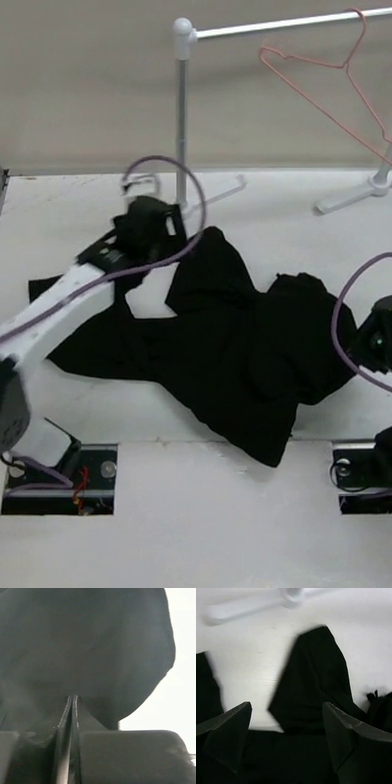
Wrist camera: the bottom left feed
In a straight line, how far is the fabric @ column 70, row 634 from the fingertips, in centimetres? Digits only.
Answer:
15.2
